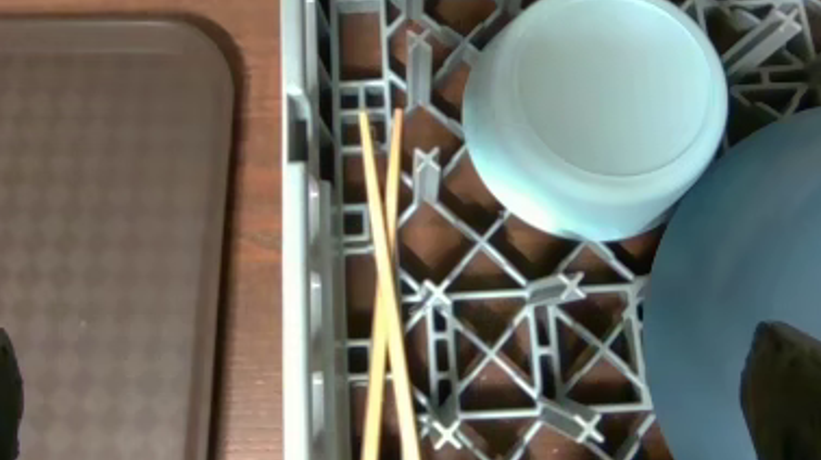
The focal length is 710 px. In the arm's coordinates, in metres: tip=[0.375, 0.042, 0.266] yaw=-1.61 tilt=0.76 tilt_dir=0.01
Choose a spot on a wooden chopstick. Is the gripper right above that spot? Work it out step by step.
Wooden chopstick: pixel (387, 328)
Where the gripper would land: (411, 373)
Error right in the image ≈ -0.011 m
Error up in the image ≈ 0.021 m
Image right, in the arm's axes = (cos(yaw), sin(yaw)) = (cos(-1.61), sin(-1.61)) = (-0.039, -0.999)
Image up, in the arm's axes = (-sin(yaw), cos(yaw)) = (0.999, -0.039)
Move = error right · image right + error up · image up = -0.011 · (-0.039, -0.999) + 0.021 · (0.999, -0.039) = (0.021, 0.010) m
Goal = tip + move = (0.375, 0.042) + (0.021, 0.010) = (0.396, 0.052) m
Distance to move = √(0.021² + 0.010²) = 0.023 m
Lined up (within 0.02 m)? 0.023 ≥ 0.02, so no
